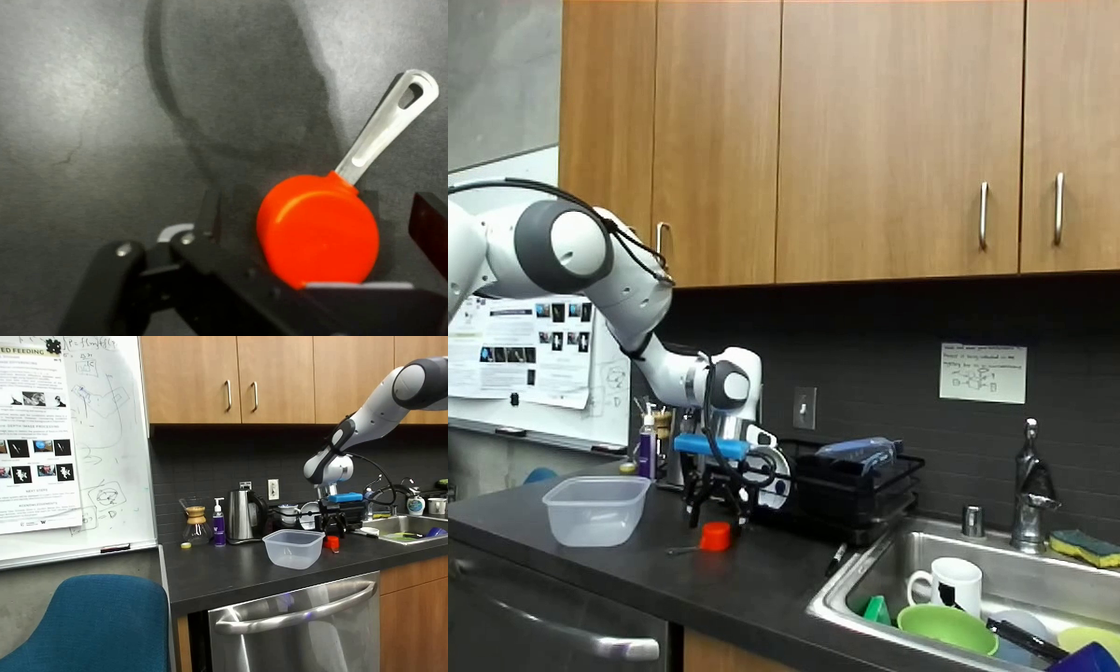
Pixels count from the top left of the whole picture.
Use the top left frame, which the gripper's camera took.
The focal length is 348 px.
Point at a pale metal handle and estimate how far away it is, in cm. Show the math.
Location: (383, 125)
Edges: (335, 172), (429, 74)
Size in pixels = √((429 − 335)² + (172 − 74)²) = 136 px
True size ≈ 6.9 cm
Distance from the camera = focal length × true size ÷ size in pixels = 348 × 6.9 ÷ 136 = 17.7 cm
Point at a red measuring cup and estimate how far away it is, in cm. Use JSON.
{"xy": [319, 231], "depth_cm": 14.9}
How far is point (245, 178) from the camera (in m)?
0.18
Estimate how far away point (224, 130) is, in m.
0.18
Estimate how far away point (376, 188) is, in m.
0.19
